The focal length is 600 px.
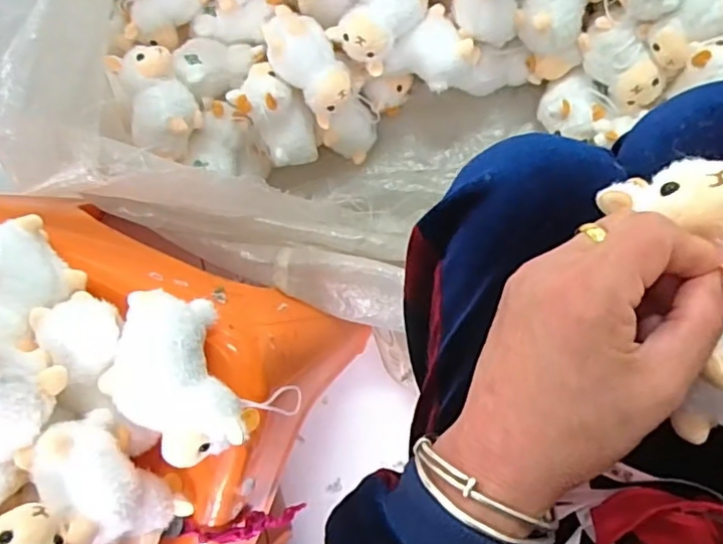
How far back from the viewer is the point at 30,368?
15.50 inches

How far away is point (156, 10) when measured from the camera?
0.684 metres

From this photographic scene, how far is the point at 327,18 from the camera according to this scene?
669 millimetres

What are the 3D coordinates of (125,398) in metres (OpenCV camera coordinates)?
(-0.165, 0.088, 0.419)

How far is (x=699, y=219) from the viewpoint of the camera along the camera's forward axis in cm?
24.9

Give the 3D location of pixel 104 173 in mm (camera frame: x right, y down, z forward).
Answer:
(-209, -80, 490)

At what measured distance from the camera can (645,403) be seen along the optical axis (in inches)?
8.94

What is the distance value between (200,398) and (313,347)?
7.08 inches

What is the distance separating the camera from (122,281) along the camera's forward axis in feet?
1.592

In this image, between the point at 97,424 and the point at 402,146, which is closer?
the point at 97,424

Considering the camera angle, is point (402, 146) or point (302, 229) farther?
point (402, 146)

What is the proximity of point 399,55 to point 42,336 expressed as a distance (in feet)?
1.484

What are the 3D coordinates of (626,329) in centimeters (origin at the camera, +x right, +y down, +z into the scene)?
(9.9, 2.1, 22.5)

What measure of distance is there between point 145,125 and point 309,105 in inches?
6.87

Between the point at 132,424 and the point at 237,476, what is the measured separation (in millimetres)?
89

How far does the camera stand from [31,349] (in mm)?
420

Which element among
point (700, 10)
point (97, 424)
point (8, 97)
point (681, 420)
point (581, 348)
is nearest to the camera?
point (581, 348)

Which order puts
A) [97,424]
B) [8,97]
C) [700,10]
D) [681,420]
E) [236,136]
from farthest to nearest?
[236,136], [700,10], [8,97], [97,424], [681,420]

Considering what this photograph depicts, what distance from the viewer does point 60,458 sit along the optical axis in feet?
1.248

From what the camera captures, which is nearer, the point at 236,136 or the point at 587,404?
the point at 587,404

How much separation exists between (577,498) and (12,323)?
379 mm

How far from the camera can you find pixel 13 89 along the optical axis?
479 mm

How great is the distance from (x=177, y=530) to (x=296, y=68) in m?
0.454
